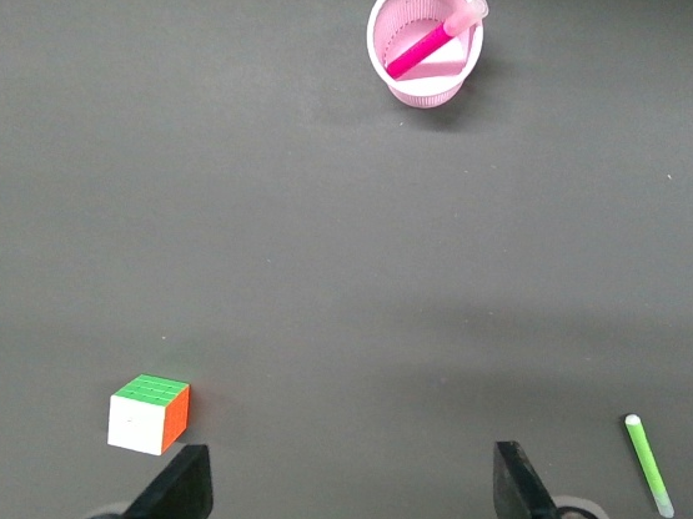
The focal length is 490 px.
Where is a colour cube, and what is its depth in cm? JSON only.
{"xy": [149, 413], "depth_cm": 50.9}
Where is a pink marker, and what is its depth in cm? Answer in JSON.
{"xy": [420, 49], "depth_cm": 40.5}
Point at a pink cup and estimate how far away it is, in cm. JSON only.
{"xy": [425, 94], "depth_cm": 39.0}
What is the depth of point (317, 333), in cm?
53.8
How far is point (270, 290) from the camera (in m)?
0.53
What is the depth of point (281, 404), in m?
0.56
